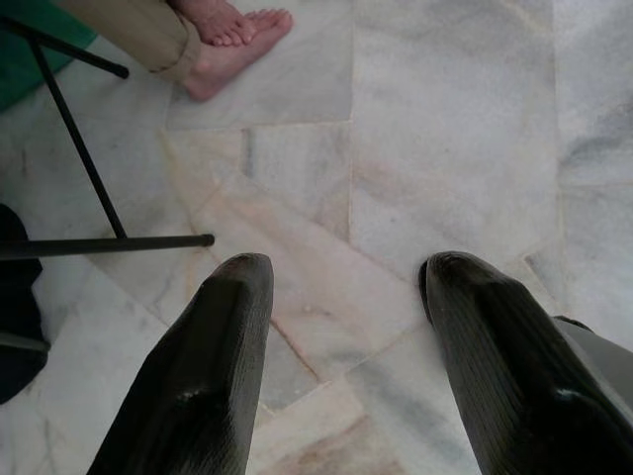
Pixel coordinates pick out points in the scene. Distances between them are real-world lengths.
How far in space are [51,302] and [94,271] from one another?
0.412 ft

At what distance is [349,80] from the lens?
0.705 metres

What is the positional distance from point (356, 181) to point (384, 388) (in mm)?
341

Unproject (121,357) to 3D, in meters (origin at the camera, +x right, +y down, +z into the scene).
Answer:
(-0.396, 0.238, 0.798)

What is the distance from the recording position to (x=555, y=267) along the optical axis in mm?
601

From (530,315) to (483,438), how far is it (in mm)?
25

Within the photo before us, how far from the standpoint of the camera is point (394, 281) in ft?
2.136

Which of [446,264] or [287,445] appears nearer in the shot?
[446,264]

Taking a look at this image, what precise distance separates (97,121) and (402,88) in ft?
2.097

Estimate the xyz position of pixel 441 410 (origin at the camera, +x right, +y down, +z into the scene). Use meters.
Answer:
(0.188, 0.264, 0.614)

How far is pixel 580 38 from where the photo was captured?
2.055 ft

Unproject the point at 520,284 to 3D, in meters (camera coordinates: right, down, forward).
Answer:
(0.039, 0.009, 0.076)

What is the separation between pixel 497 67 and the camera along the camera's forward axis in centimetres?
64.9

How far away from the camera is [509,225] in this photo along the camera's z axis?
2.035 feet

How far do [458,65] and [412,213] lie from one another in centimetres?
25.9

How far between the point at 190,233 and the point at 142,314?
189 millimetres

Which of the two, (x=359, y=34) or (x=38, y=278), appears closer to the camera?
(x=359, y=34)

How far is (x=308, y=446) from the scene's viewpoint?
0.658 metres

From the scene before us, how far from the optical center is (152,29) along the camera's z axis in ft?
1.896

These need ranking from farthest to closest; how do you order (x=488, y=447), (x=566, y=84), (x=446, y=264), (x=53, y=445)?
(x=53, y=445) → (x=566, y=84) → (x=446, y=264) → (x=488, y=447)

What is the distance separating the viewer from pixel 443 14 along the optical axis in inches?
26.65

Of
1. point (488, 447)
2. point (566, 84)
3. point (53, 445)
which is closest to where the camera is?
point (488, 447)
